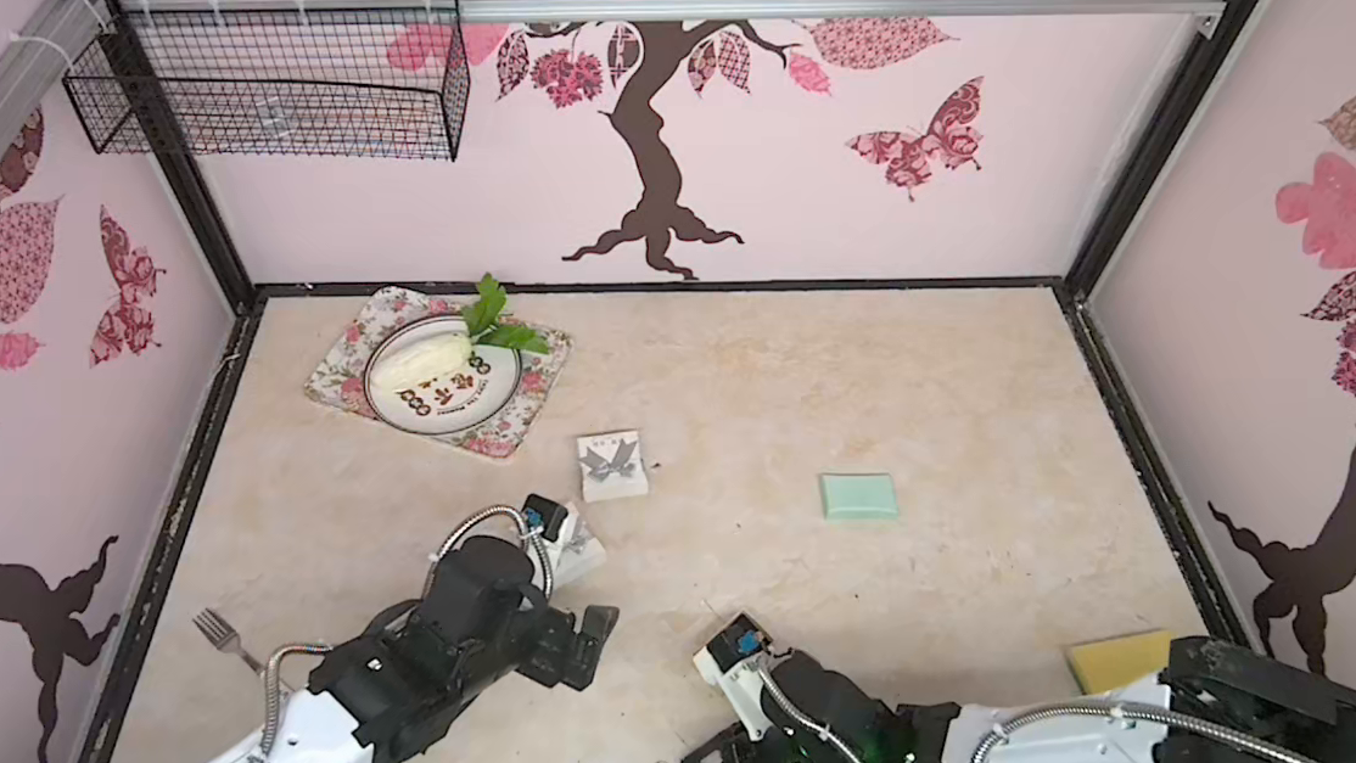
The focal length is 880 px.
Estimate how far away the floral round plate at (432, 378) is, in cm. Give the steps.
Physical size ~ 14.7 cm
Endpoints: (390, 420), (474, 336)
Apparent size = sqrt((474 - 390)**2 + (420 - 336)**2) = 119 px
Distance = focal length * physical size / apparent size = 880 * 14.7 / 119 = 108.7 cm
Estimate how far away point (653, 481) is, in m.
1.017
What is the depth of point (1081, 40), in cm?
102.3
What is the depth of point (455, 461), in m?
1.053
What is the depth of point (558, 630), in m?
0.715
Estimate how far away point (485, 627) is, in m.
0.621
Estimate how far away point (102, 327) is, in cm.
95.7
